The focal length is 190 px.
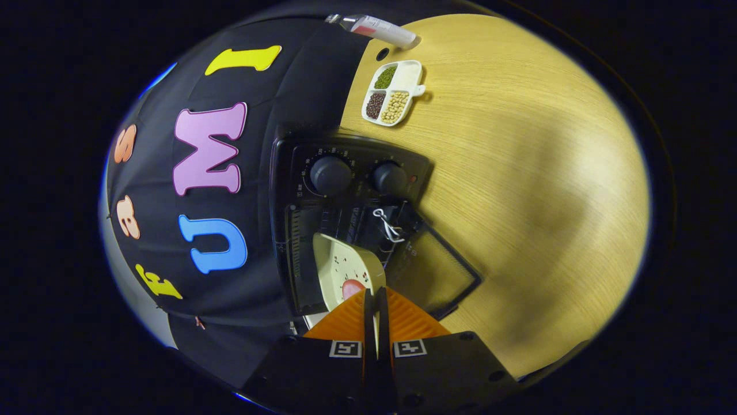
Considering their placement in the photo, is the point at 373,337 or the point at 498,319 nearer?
the point at 373,337

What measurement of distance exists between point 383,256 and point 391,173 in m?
0.149

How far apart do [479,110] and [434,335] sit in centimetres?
25.6

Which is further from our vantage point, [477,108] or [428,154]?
[428,154]

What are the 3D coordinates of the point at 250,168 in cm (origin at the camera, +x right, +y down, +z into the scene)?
(-44.2, -19.1, 55.2)

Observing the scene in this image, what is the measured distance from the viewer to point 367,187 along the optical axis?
190mm

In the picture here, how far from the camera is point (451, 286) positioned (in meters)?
0.225

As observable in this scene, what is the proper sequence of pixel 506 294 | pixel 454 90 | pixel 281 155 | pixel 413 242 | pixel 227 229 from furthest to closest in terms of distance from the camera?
pixel 227 229, pixel 413 242, pixel 454 90, pixel 506 294, pixel 281 155

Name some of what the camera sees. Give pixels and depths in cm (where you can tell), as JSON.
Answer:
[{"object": "rack", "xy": [389, 227], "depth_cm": 24.2}, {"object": "pale plate", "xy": [345, 271]}, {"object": "white divided dish", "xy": [411, 72]}, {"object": "knobs", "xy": [333, 176], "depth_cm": 15.1}, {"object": "bottle", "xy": [377, 27]}, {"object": "toaster oven", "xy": [345, 230]}]

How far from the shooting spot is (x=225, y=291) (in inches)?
26.68

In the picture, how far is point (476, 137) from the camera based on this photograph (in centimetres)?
18.4

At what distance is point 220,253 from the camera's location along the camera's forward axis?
61.3 cm

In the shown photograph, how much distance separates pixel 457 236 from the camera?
8.82 inches

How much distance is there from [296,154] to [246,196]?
61.4 centimetres

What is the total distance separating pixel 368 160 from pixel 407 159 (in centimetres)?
4.9

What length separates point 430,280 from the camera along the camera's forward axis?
0.258m

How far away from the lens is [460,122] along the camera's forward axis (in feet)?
0.649

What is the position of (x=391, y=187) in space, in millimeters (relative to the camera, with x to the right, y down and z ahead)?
(18, -32, 190)
